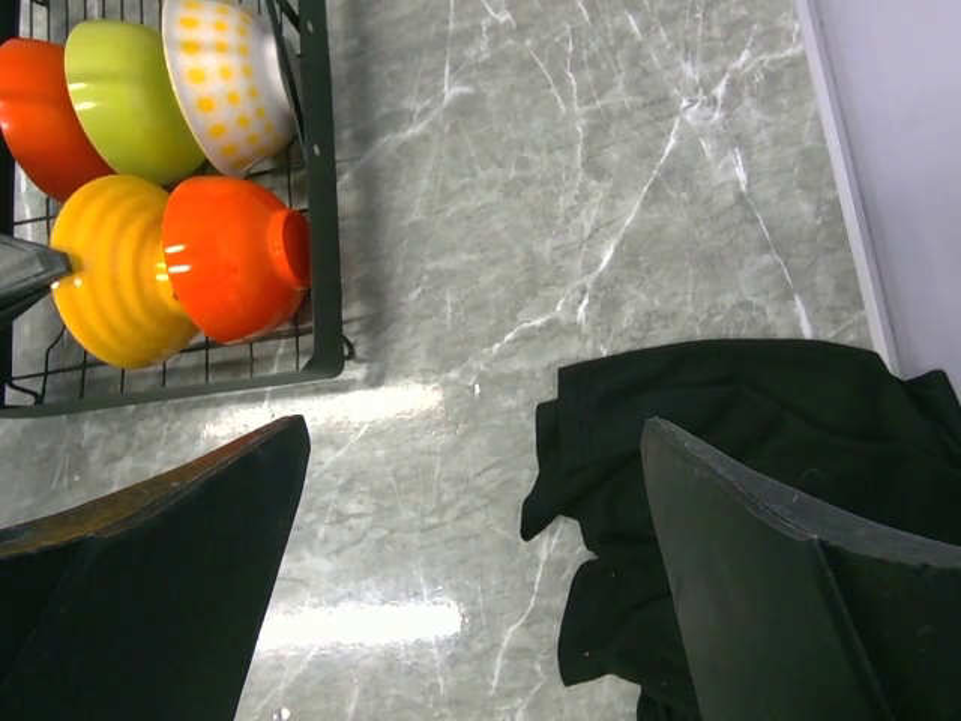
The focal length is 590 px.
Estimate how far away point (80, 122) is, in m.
0.375
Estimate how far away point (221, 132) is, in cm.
37.4
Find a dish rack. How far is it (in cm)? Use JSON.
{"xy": [51, 376], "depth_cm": 46.5}
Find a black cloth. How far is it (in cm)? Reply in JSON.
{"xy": [813, 413], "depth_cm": 35.3}
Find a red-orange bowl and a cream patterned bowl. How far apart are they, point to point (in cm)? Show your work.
Red-orange bowl: pixel (234, 244), depth ≈ 35.2 cm
Cream patterned bowl: pixel (221, 53), depth ≈ 35.8 cm
Offset in the image plane ≈ 11.9 cm
Depth offset = 35.8 - 35.2 = 0.6 cm
Total distance = √(offset in the image plane² + depth offset²) = √(11.9² + 0.6²) = 11.9 cm
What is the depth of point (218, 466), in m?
0.105
